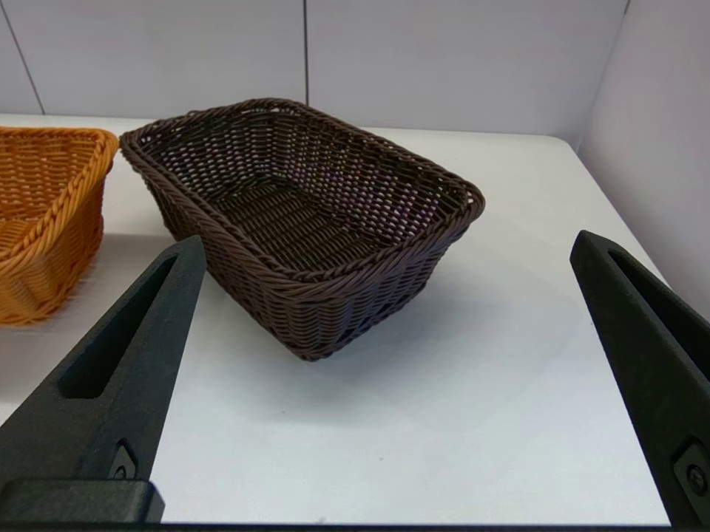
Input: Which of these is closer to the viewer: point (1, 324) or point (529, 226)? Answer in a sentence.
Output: The nearer one is point (1, 324).
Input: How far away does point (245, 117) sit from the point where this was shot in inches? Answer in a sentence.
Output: I'd estimate 21.4 inches.
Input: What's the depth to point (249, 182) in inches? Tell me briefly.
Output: About 22.5 inches.
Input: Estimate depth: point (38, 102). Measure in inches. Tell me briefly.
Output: Around 29.6 inches.
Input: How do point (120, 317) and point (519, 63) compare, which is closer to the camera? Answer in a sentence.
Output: Point (120, 317) is closer to the camera.
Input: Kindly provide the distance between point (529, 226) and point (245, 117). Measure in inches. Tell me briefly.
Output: Straight line: 13.6 inches.
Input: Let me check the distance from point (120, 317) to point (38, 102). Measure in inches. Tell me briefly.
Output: Just about 33.6 inches.
